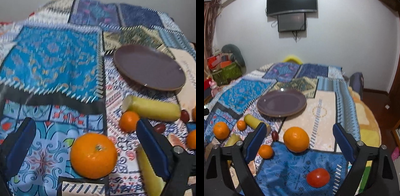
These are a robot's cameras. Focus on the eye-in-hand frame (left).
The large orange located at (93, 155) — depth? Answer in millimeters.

around 167 millimeters

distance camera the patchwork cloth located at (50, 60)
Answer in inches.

around 11.6 inches

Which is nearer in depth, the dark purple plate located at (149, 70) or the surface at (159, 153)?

the surface at (159, 153)

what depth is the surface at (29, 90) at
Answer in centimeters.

around 25.5 centimeters

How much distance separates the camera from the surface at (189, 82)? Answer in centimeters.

around 34.7 centimeters

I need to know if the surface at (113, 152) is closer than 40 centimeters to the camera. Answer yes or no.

yes

